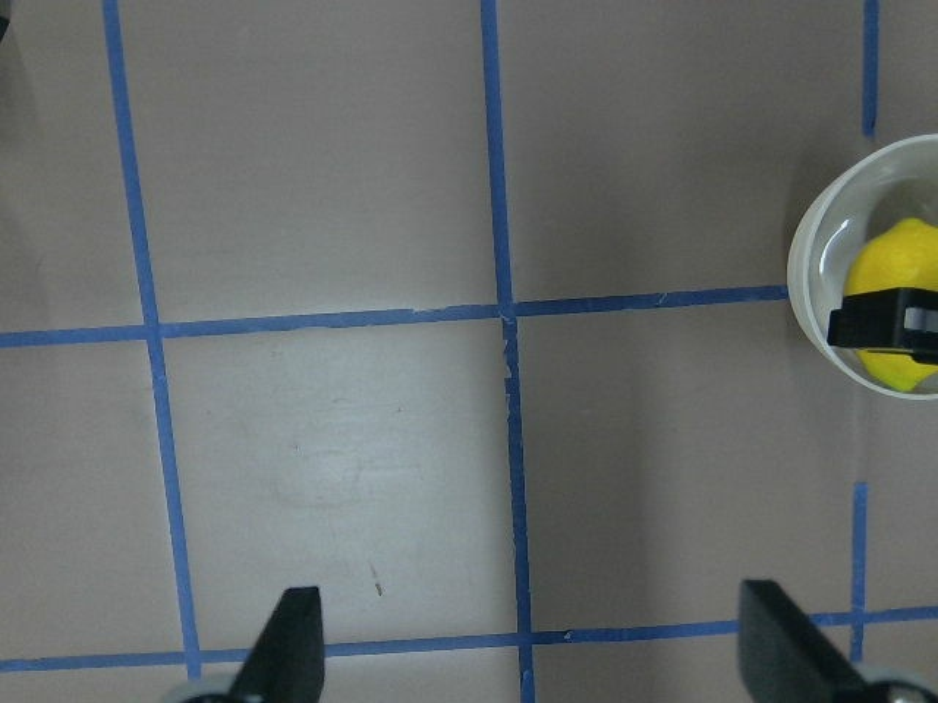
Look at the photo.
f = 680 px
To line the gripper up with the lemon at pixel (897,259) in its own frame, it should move 23 centimetres to the right and 9 centimetres up.
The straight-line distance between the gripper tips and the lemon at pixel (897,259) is 35 centimetres.
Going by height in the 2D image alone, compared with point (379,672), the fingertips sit higher.
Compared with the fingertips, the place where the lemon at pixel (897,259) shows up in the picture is higher.
